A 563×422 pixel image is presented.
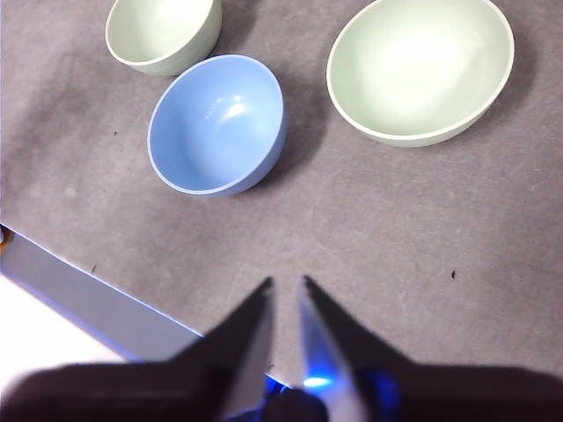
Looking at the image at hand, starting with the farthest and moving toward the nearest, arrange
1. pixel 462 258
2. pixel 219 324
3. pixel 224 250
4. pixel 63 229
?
1. pixel 63 229
2. pixel 224 250
3. pixel 462 258
4. pixel 219 324

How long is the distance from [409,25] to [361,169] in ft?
0.429

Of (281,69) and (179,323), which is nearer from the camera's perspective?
(179,323)

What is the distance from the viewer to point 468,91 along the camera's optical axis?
0.329 m

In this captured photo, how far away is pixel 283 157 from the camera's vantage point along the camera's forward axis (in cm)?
38.6

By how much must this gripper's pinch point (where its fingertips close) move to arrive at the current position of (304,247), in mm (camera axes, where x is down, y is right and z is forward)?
(8, 15, 218)

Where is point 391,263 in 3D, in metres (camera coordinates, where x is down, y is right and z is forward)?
(0.044, 0.083, 0.322)

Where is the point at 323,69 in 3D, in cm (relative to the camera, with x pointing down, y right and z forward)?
(-14.1, 3.5, 40.0)

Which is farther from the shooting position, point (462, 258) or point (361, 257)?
point (361, 257)

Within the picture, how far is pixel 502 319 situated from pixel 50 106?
566 mm

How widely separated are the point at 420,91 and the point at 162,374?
13.84 inches

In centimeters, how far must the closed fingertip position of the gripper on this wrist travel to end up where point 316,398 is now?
3.8

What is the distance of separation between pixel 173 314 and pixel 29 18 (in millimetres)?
543

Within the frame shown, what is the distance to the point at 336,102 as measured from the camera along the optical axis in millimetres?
317

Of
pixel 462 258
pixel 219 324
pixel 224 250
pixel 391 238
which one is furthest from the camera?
pixel 224 250

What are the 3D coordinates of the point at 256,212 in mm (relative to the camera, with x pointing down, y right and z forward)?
(3, -31, 378)

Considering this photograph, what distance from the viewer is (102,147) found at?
0.471 metres

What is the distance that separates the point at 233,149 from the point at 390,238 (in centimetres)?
17.9

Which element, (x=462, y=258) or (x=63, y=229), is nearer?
(x=462, y=258)

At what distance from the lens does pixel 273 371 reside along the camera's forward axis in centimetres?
33.0

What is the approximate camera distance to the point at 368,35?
0.350m

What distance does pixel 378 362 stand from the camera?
79 millimetres

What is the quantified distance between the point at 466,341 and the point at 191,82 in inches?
13.04

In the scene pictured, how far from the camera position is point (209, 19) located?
40.5 centimetres

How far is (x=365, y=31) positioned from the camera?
0.347m

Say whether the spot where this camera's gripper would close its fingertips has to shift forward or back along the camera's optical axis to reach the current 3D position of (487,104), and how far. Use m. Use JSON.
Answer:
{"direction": "forward", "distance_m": 0.135}

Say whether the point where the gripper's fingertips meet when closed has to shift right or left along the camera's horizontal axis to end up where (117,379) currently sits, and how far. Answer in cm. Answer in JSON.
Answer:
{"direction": "left", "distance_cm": 2.3}
